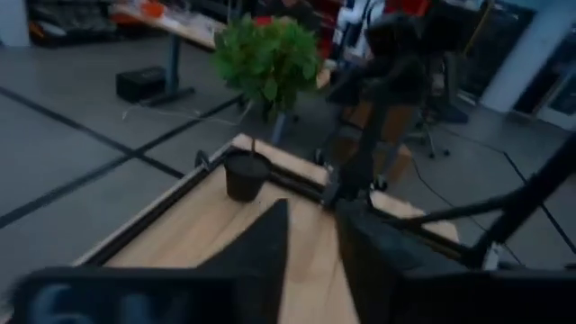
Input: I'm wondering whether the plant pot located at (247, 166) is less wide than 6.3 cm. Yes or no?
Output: No
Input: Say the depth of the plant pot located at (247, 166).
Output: That's 0.715 m.
